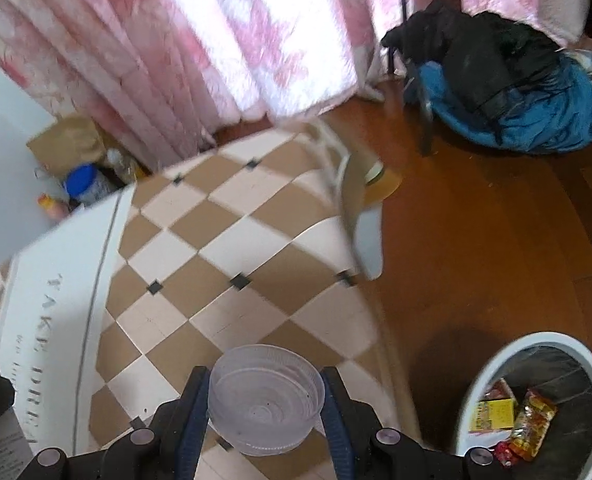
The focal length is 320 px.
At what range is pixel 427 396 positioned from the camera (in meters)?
0.527

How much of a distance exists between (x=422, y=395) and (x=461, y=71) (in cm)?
70.3

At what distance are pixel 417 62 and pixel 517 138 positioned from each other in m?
0.318

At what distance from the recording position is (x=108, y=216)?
32.4 cm

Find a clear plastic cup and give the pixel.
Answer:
(267,400)

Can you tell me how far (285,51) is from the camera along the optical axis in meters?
0.729

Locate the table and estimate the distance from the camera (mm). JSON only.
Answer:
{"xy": [215, 262], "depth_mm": 254}

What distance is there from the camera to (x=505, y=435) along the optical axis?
37.5 centimetres

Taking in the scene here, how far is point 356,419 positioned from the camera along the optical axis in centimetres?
8.3

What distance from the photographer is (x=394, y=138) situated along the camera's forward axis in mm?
848

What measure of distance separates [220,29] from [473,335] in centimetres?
91.8

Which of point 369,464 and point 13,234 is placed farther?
point 13,234

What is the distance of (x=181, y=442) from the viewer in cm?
6.7

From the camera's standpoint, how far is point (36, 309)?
0.292m

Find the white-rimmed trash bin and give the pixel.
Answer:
(538, 408)

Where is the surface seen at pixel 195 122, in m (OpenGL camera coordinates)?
(-0.284, 0.357, -0.879)

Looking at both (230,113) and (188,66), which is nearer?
(188,66)

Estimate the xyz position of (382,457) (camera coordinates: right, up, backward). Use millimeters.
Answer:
(24, -54, -66)

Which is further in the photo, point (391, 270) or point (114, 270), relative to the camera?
point (391, 270)

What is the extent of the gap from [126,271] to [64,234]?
15.5 cm
